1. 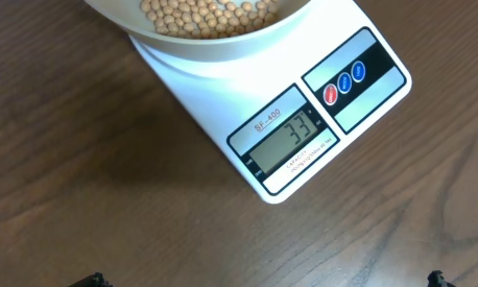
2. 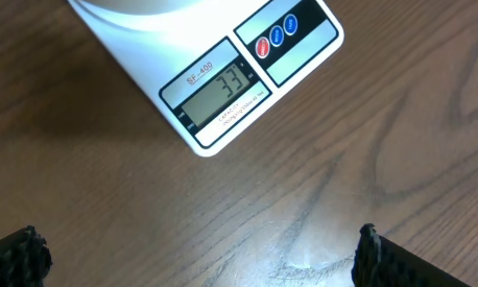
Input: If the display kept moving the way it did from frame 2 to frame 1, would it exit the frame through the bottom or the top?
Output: the bottom
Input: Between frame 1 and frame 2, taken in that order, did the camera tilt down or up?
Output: down
